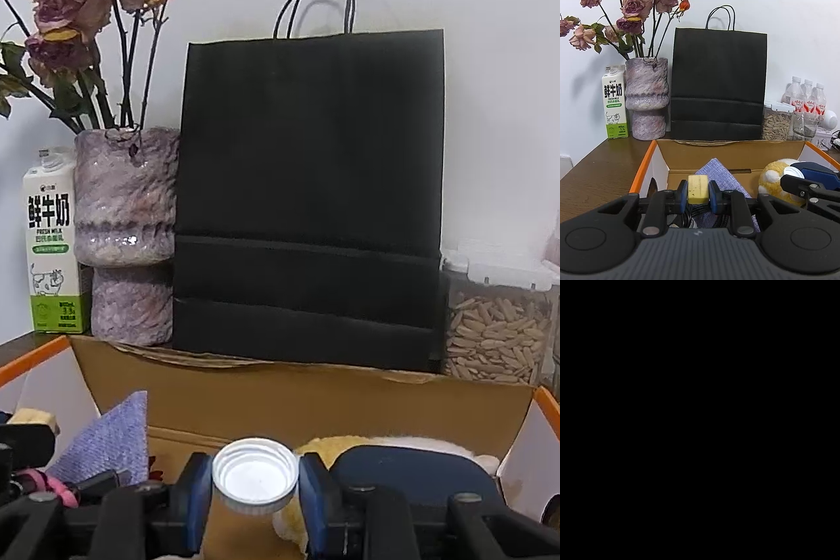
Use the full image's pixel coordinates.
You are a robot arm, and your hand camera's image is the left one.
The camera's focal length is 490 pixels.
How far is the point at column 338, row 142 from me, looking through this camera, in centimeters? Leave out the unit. 42.3
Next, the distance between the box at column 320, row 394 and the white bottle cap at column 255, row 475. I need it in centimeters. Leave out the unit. 16.8
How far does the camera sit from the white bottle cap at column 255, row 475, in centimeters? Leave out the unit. 13.9
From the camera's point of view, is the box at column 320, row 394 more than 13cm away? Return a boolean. true
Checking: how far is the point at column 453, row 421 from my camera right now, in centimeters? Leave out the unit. 28.6
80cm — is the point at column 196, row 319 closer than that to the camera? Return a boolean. true
